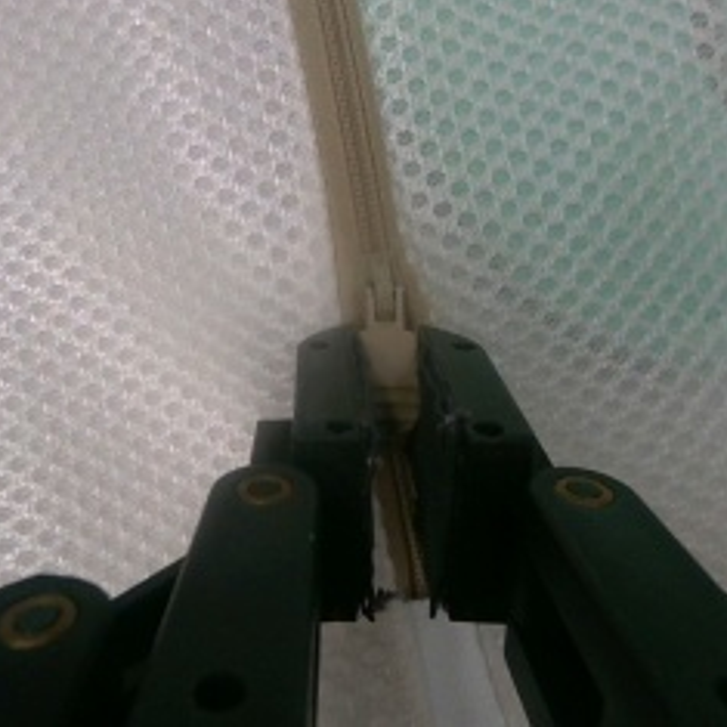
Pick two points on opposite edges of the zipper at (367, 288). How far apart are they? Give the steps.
Actual size ≈ 1.1 cm
Opposite edges: (341, 293), (408, 281)
Apparent size = √((408 − 341)² + (293 − 281)²) = 68 px
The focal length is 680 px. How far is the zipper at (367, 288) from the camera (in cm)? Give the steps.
Distance = focal length × actual size ÷ apparent size = 680 × 1.1 ÷ 68 = 11.0 cm
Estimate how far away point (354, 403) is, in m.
0.081
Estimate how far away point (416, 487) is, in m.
0.094
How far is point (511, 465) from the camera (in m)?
0.072
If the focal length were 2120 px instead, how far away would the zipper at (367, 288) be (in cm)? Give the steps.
Distance = focal length × actual size ÷ apparent size = 2120 × 1.1 ÷ 68 = 34.3 cm
